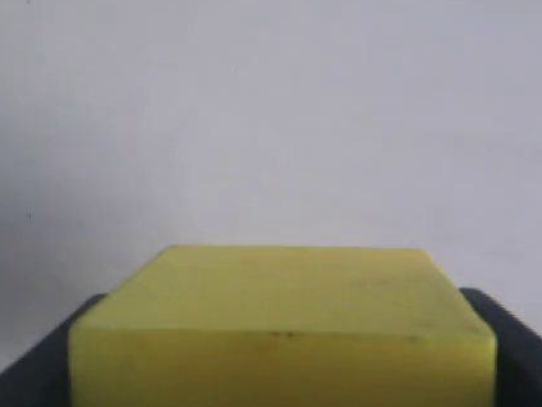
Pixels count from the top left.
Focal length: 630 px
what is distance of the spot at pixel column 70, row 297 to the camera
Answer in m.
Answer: Maybe 0.202 m.
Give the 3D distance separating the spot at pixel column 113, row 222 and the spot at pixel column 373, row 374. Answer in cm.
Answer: 13.6 cm or so.
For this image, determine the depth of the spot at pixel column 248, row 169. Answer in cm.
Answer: The depth is 20.0 cm.
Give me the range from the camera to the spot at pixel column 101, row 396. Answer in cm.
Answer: Its depth is about 8.6 cm.
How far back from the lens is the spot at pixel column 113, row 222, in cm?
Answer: 20.1 cm or so.
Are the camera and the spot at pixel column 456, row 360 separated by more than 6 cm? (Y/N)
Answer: Y
